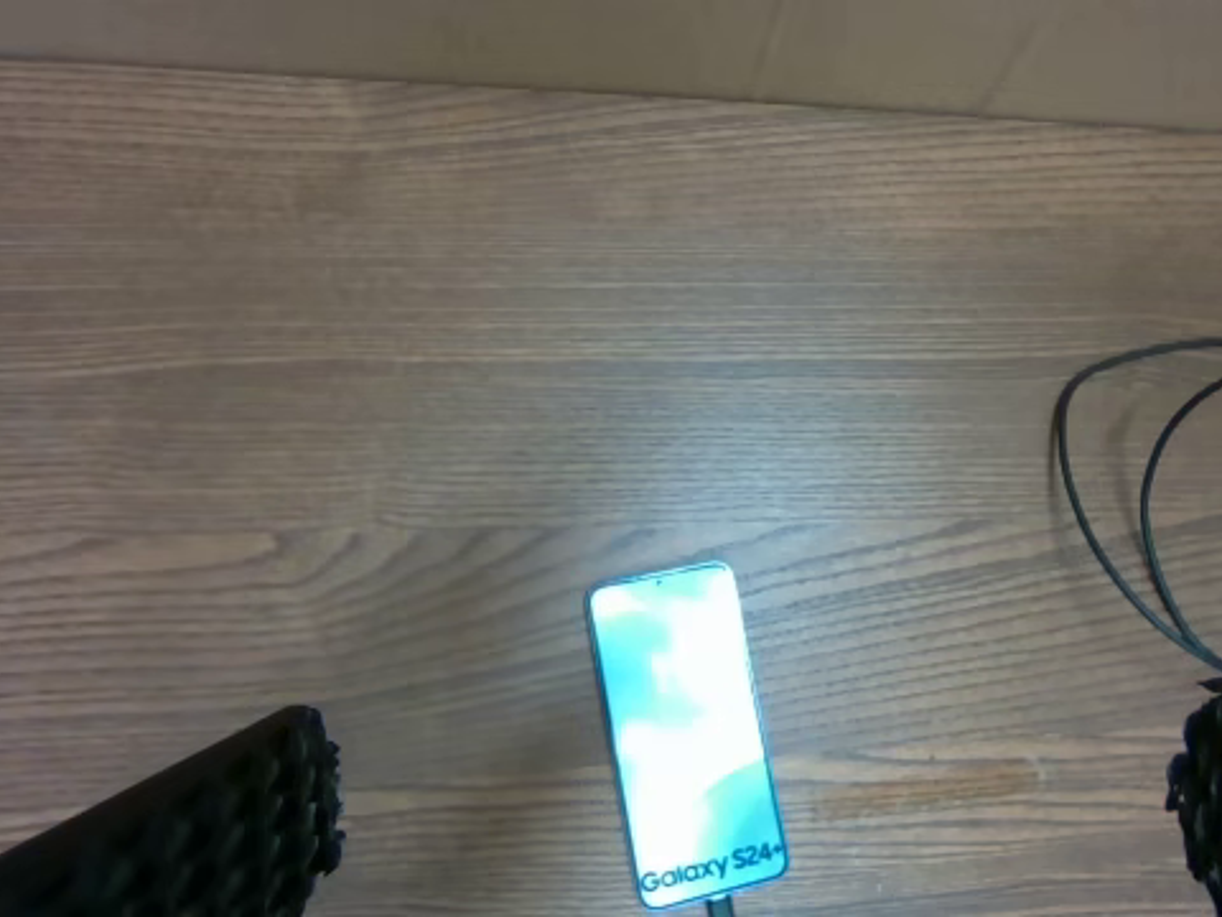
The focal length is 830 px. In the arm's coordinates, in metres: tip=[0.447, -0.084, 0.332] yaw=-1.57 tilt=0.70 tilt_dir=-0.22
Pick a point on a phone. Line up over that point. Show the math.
Phone: at (668, 620)
Going straight down, the gripper lands at: (607, 670)
Gap right in the picture ≈ 0.030 m
Gap up in the picture ≈ 0.025 m
Picture right, in the arm's axes = (cos(yaw), sin(yaw)) = (cos(-1.57), sin(-1.57)) = (0.001, -1.000)
Picture up, in the arm's axes = (-sin(yaw), cos(yaw)) = (1.000, 0.001)
Move = gap right × picture right + gap up × picture up = 0.030 × (0.001, -1.000) + 0.025 × (1.000, 0.001) = (0.025, -0.030) m
Goal = tip + move = (0.447, -0.084) + (0.025, -0.030) = (0.472, -0.114) m
Distance to move = √(0.025² + (-0.030)²) = 0.039 m
Already lined up (within 0.02 m)? 0.039 ≥ 0.02, so no
